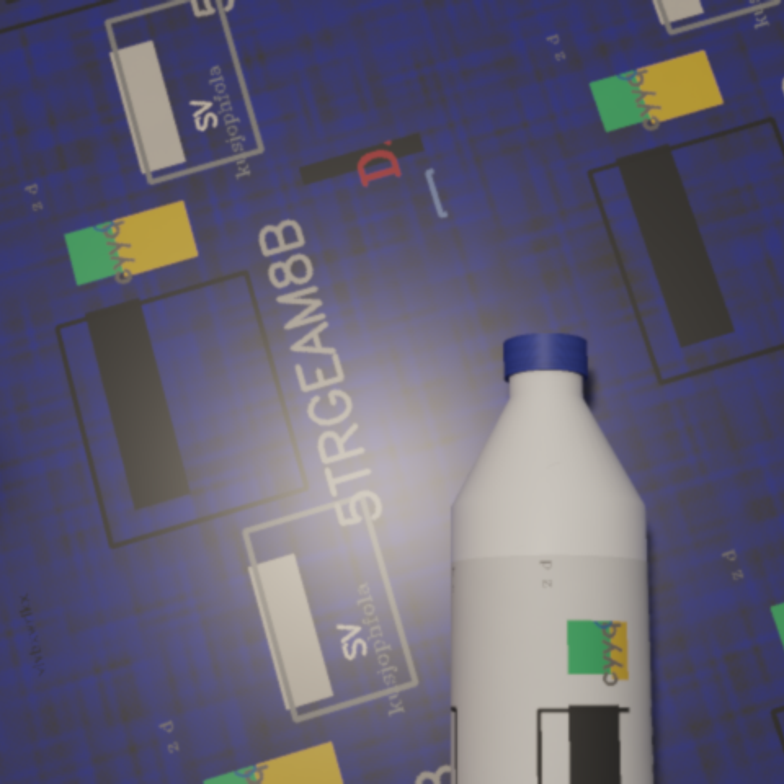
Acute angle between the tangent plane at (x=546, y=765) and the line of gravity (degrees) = 84
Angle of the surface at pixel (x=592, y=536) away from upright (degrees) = 68
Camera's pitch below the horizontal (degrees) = 78
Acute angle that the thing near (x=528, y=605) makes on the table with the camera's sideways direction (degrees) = 90
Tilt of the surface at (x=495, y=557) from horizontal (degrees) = 34
